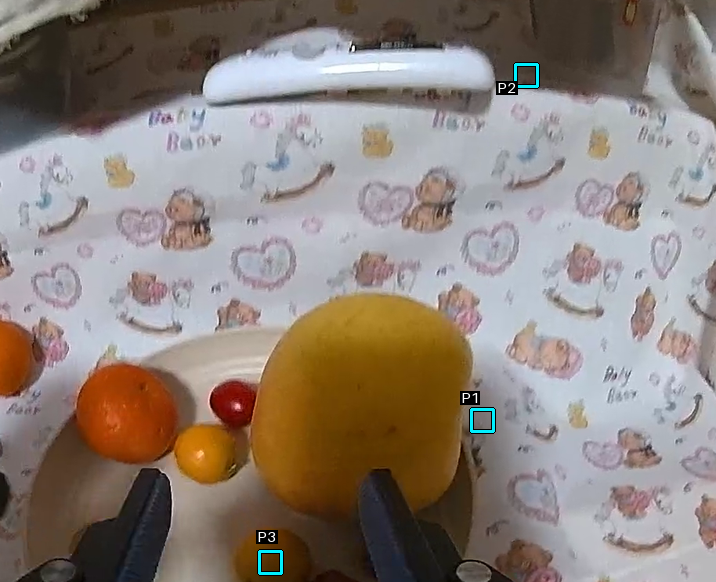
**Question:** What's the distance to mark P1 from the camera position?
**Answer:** 23.9 cm.

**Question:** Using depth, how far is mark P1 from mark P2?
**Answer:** 19.4 cm.

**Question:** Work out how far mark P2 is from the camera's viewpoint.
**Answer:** 24.9 cm.

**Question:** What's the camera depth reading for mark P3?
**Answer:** 14.6 cm.

